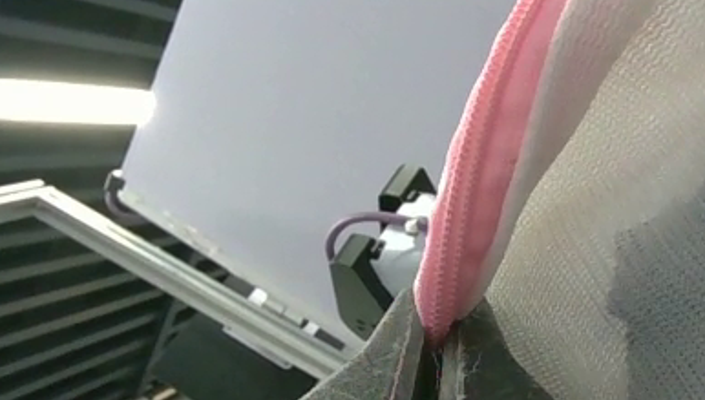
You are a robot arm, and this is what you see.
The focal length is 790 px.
Would you say the surface at 141,358 is behind the surface at 366,185, depth-wise, from the camera's view? Format: JSON
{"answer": true}

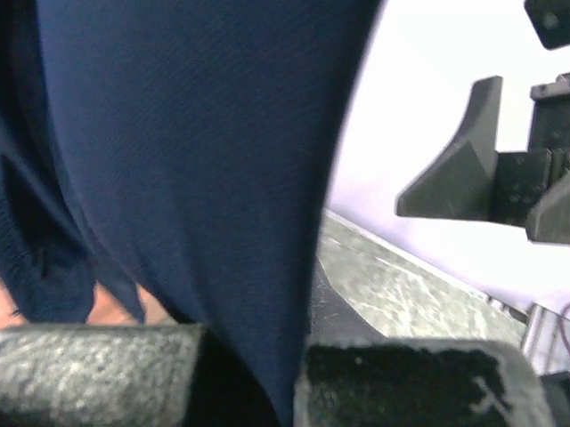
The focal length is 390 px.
Would you say the surface at 488,249 is behind the surface at 543,129, depth-wise, from the camera's view? Format: JSON
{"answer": true}

